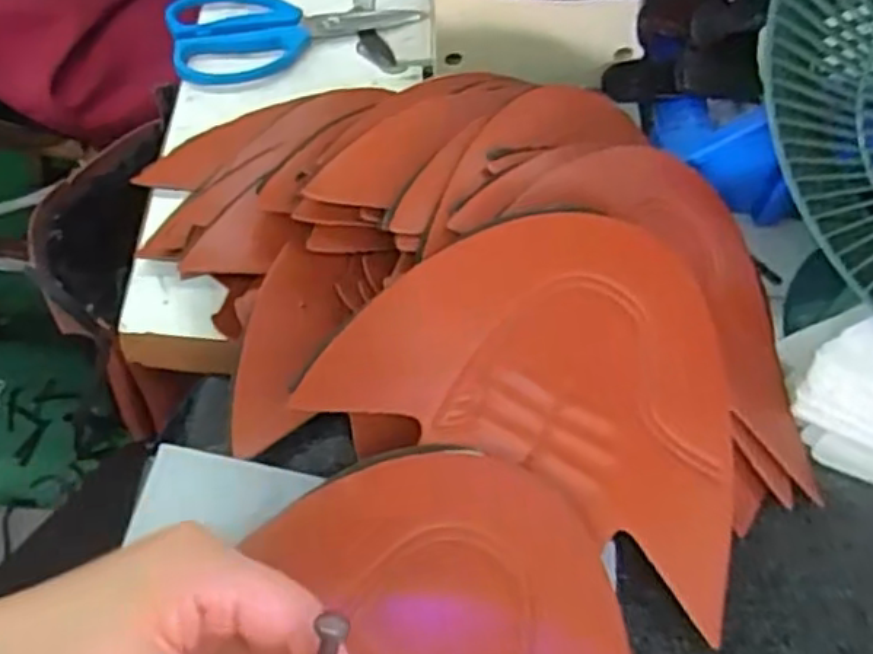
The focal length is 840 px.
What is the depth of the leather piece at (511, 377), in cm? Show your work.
Opposite edges: (291, 396), (721, 641)
Actual span: about 22.0 cm
Apparent span = sqrt((721 - 291)^2 + (641 - 396)^2) = 495 px
Distance from the camera = focal length * actual span / apparent span = 840 * 22.0 / 495 = 37.3 cm
